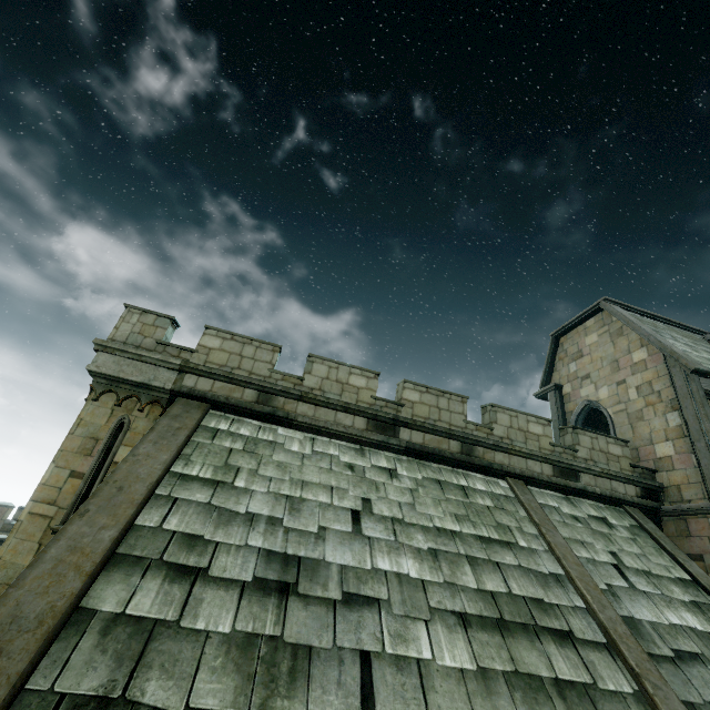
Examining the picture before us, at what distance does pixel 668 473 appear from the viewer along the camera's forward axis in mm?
11492

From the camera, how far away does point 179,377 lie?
362 inches

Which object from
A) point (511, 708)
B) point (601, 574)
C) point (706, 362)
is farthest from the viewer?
point (706, 362)

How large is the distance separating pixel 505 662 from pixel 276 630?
362 cm

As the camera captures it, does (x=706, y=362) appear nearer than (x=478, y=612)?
No

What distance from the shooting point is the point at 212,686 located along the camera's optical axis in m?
4.22

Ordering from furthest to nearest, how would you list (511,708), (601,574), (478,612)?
1. (601,574)
2. (478,612)
3. (511,708)

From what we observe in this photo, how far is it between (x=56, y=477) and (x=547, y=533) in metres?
11.4

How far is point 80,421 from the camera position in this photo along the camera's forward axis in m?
8.38

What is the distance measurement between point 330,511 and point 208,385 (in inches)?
180

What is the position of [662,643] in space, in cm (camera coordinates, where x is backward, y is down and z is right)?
(-681, 554, 590)

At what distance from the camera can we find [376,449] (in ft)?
32.3

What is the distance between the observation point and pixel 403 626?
18.3 ft

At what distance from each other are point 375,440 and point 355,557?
367 cm

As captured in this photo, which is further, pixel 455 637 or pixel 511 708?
pixel 455 637

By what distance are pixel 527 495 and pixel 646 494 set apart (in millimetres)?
4742

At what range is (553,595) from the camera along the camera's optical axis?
7.07 metres

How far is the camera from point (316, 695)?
175 inches

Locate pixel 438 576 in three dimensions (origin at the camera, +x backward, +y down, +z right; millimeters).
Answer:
(-6641, 4140, 1567)

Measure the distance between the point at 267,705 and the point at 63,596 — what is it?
2866mm

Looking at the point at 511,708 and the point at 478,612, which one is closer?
the point at 511,708

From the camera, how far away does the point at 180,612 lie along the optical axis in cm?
480

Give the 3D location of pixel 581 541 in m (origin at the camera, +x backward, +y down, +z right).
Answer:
(-8.91, 4.69, 5.70)
